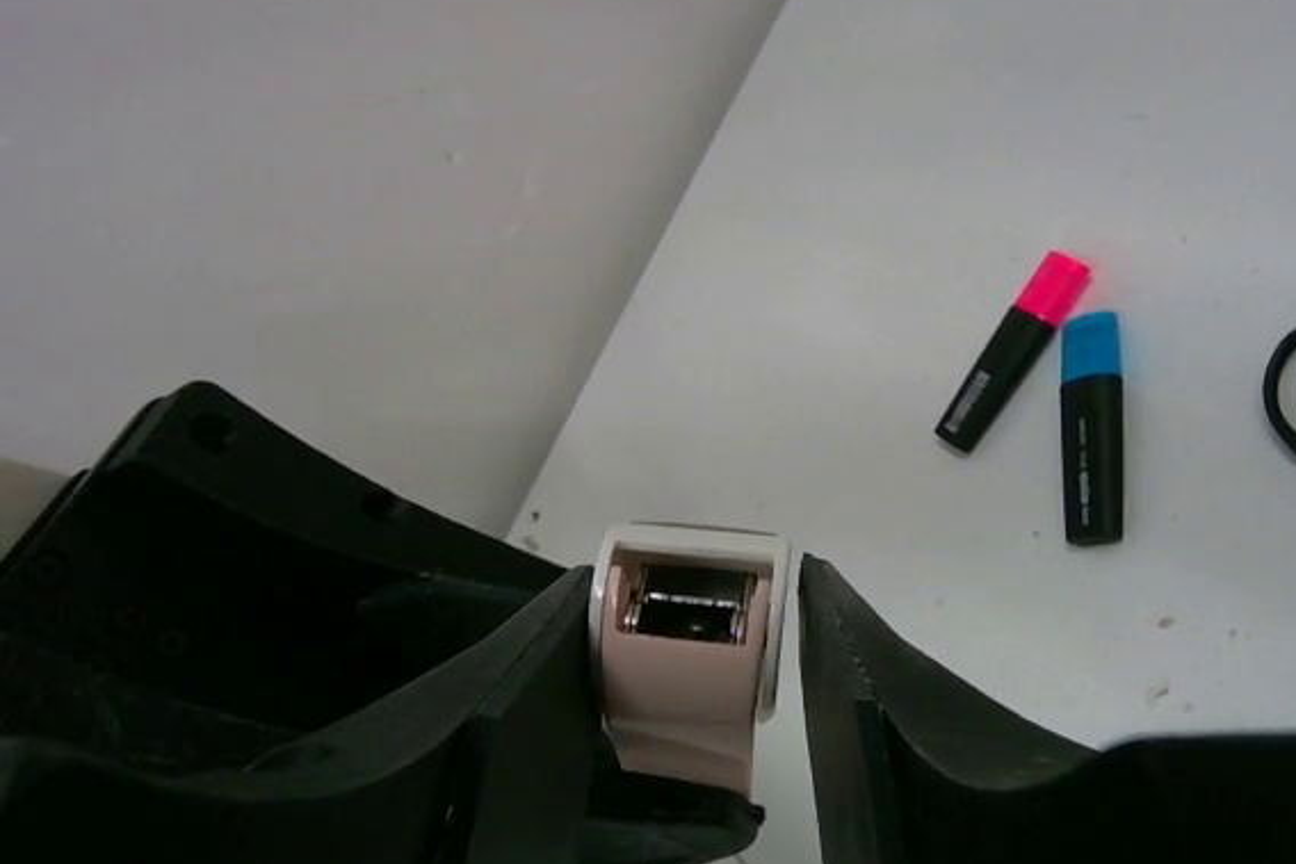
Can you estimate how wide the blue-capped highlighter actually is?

24 millimeters

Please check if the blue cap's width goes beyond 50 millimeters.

no

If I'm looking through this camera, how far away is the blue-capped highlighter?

385 millimeters

